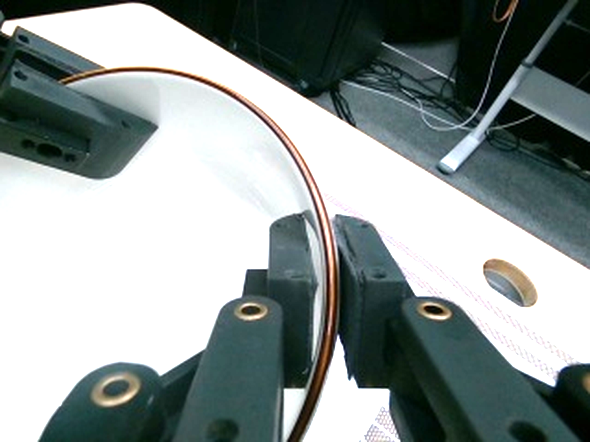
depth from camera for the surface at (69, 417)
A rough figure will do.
Roughly 47 millimetres
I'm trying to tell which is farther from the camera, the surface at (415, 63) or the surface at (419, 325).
The surface at (415, 63)
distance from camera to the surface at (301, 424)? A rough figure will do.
Roughly 67 millimetres
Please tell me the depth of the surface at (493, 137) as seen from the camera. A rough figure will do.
Roughly 1973 millimetres
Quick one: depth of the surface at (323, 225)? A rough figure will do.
Roughly 78 millimetres
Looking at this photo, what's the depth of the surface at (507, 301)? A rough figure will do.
Roughly 329 millimetres
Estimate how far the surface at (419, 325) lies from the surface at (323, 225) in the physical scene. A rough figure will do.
Roughly 26 millimetres
